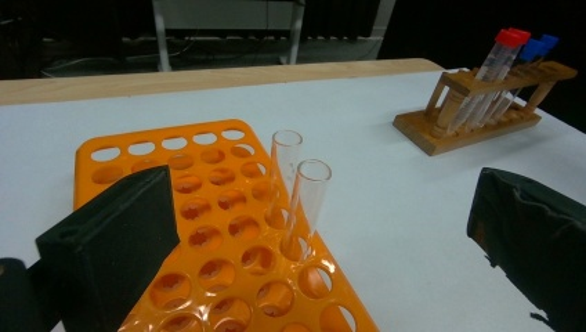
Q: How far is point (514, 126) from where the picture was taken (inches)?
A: Estimated at 16.3 in.
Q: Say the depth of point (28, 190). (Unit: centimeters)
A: Estimated at 22.7 cm.
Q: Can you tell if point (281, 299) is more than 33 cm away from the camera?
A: No.
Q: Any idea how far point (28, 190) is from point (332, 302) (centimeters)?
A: Straight line: 24.0 cm.
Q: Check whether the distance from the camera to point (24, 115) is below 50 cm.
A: Yes.
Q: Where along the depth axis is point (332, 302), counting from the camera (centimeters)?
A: Approximately 14.8 cm.
